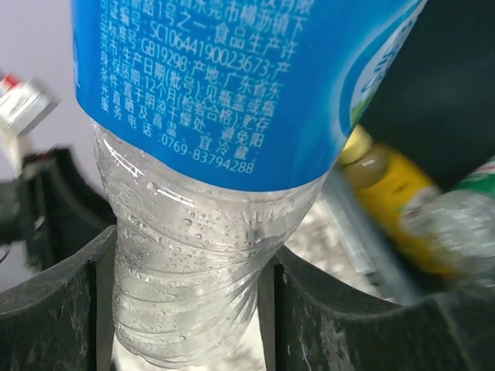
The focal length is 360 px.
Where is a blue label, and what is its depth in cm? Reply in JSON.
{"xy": [228, 75], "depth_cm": 6.8}
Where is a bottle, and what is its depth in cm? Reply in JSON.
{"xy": [222, 129], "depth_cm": 7.5}
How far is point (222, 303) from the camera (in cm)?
11.9
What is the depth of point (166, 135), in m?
0.081
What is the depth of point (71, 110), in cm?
62.5
